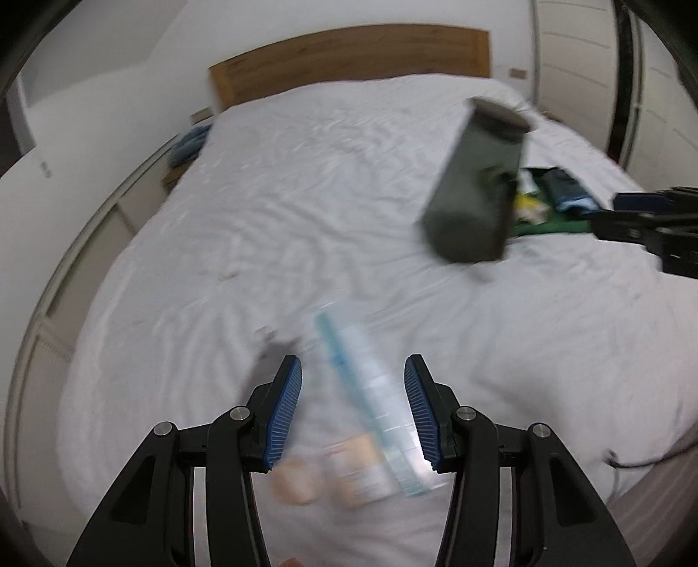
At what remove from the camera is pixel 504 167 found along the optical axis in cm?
24.8

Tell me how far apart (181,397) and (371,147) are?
0.696 m

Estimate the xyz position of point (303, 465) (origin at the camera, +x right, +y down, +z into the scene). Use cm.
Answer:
(-4.8, 17.8, 23.4)

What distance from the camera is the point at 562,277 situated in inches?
12.17

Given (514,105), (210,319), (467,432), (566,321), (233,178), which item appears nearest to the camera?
(467,432)

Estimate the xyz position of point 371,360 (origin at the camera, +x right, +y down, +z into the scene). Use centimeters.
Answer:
(2.4, 7.4, 29.5)

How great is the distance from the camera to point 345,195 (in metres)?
0.505

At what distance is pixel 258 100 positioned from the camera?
1101 mm

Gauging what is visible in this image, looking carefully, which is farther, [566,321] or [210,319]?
[210,319]

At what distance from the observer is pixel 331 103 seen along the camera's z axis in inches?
38.38

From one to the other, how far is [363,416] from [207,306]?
28.5 cm

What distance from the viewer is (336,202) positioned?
0.494 metres

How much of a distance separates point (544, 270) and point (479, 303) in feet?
0.445

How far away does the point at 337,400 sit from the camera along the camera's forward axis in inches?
10.77

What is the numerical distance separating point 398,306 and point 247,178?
22.61 inches

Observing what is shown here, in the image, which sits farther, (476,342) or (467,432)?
(476,342)

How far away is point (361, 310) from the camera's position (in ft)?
1.108

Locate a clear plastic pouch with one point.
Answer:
[371,393]
